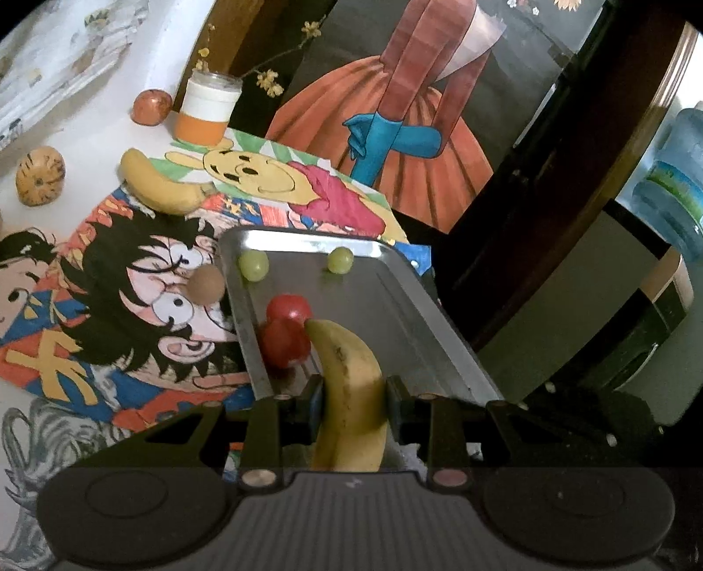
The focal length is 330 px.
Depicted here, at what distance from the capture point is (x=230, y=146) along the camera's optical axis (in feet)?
1.439

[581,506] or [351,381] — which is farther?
[351,381]

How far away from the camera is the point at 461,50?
1.888ft

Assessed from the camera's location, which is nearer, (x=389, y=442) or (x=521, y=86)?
(x=389, y=442)

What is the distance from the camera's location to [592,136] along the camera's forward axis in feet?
2.089

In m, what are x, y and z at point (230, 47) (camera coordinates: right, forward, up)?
(-0.200, 0.373, 0.413)

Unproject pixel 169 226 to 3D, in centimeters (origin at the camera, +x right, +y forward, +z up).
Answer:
(-16.2, 24.8, 6.8)

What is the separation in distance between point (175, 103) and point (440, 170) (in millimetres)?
658

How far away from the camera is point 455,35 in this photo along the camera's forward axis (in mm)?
549

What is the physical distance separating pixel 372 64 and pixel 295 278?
24.29 inches

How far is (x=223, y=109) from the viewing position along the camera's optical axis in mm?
369

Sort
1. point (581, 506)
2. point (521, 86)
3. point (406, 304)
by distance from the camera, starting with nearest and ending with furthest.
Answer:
point (581, 506)
point (406, 304)
point (521, 86)

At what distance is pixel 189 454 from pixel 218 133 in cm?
46.7

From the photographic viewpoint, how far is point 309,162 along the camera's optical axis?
1.662 ft

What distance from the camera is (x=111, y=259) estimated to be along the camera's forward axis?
18.9cm

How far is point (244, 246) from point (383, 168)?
2.013 feet

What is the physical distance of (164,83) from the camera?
0.388m

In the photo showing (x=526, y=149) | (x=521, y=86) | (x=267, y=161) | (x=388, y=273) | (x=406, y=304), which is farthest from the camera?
(x=526, y=149)

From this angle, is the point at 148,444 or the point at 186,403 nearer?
the point at 148,444

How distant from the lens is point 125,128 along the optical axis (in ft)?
1.102

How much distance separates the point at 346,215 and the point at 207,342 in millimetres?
305

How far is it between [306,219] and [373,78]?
512 millimetres

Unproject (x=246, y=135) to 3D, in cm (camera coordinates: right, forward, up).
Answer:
(-18.4, 48.0, 28.6)
